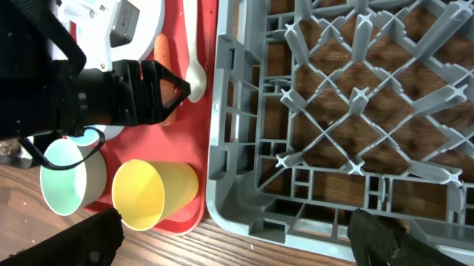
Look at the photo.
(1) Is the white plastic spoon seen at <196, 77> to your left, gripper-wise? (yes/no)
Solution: Yes
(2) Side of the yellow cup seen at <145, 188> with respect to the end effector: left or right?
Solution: Left
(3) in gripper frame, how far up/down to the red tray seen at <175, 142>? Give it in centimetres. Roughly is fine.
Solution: 8 cm down
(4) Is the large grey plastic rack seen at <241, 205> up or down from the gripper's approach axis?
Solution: Down
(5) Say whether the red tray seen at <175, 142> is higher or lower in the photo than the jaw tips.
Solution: Higher
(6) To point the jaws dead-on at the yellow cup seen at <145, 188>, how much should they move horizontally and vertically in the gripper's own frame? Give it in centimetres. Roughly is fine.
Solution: 11 cm to the left / 11 cm down
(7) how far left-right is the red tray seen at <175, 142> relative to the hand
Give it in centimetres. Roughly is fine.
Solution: 9 cm to the left
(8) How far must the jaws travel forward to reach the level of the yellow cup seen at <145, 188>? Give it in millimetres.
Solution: 163 mm
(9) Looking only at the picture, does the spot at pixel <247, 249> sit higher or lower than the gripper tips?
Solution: Lower
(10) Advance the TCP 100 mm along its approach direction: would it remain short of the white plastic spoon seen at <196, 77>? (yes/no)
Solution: Yes
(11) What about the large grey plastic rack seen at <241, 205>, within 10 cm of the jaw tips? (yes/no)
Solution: No
